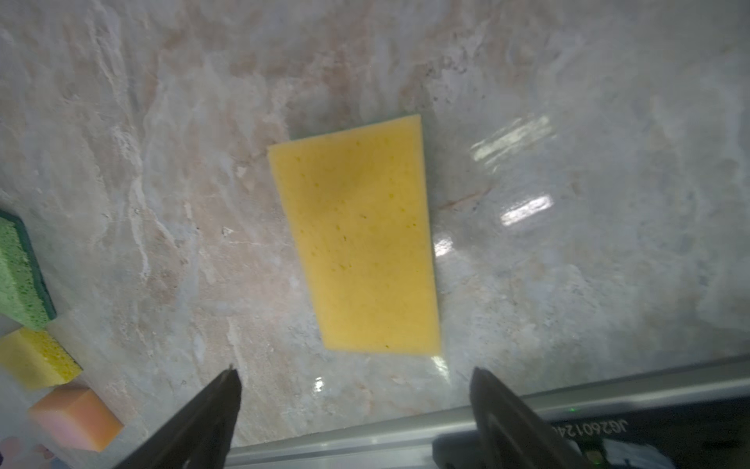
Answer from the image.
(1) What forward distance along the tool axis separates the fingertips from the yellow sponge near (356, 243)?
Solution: 54 mm.
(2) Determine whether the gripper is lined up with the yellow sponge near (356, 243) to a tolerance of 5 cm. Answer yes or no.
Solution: Yes.
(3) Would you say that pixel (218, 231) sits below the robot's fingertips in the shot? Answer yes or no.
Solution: No.
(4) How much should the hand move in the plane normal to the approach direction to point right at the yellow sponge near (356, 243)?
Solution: 2 mm to the right / 25 mm up.
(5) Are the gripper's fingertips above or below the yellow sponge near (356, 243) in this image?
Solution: Below.
